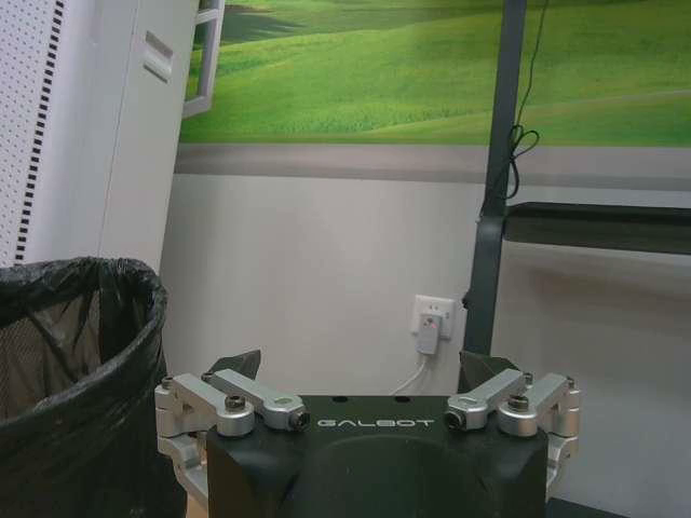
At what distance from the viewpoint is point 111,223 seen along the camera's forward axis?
2.507ft

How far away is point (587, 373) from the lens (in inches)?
32.21

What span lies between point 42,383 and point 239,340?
661mm

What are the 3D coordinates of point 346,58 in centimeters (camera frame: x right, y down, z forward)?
(1.6, -49.9, 102.7)

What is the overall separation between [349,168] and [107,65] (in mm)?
521

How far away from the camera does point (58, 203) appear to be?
26.09 inches

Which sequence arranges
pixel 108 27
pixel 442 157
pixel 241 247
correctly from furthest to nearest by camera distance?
pixel 241 247, pixel 442 157, pixel 108 27

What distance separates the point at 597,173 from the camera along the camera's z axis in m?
0.84

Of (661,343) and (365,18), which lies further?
(365,18)

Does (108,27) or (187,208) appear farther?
(187,208)

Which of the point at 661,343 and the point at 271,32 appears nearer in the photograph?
the point at 661,343

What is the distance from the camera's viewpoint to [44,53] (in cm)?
65.4

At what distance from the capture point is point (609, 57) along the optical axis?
84.7cm

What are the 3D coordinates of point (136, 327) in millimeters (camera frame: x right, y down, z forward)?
(-196, 62, 407)

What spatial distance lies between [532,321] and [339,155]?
0.56 metres

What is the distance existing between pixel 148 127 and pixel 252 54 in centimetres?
43.3

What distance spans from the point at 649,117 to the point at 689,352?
0.45 metres

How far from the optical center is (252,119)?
1097mm

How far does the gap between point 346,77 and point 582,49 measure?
1.677 ft

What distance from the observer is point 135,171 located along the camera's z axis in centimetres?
80.4

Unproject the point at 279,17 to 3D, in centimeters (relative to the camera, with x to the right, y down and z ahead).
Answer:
(-15.7, -64.0, 109.5)

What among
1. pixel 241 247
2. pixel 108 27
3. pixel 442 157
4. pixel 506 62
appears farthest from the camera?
pixel 241 247

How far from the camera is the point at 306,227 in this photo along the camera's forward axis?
3.369 ft
